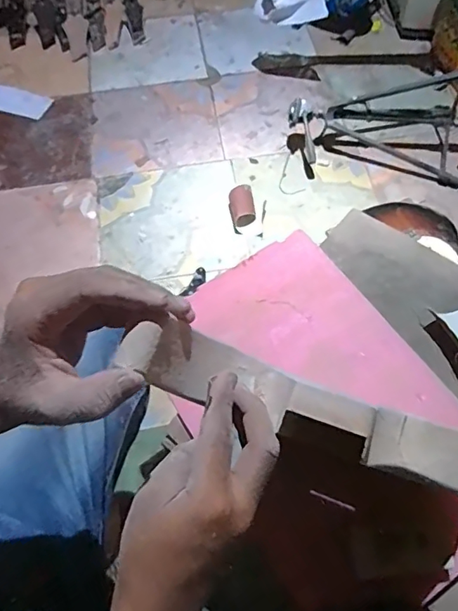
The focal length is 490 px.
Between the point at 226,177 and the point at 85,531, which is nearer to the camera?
the point at 85,531

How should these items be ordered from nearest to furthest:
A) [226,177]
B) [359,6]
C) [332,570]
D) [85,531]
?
1. [85,531]
2. [332,570]
3. [226,177]
4. [359,6]

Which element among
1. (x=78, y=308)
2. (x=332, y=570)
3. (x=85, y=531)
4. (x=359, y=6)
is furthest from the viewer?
(x=359, y=6)

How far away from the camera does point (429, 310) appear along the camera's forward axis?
0.732m

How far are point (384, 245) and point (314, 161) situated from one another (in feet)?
2.342

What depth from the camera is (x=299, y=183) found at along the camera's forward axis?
1412mm

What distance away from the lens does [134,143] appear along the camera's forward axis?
5.112 ft

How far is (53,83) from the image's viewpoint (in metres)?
1.701

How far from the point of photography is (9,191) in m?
1.480

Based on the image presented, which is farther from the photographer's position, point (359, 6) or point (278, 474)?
point (359, 6)

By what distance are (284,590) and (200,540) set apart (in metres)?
0.362

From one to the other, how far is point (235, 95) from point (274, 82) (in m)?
0.146

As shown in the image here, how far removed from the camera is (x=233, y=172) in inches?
56.98

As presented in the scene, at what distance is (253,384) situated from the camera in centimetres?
34.6

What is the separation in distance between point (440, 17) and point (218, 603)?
69.07 inches

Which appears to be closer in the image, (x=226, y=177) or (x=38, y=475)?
(x=38, y=475)

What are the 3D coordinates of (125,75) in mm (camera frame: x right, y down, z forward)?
(-339, -779, 1712)

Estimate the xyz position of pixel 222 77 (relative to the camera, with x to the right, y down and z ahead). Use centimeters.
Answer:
(-1.3, -76.0, 166.1)

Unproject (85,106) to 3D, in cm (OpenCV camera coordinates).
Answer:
(-45.6, -64.5, 165.2)

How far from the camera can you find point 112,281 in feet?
0.904

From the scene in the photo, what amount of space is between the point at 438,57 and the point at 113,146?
106.1 cm

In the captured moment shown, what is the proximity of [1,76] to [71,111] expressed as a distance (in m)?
0.300

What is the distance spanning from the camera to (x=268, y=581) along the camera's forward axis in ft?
1.914
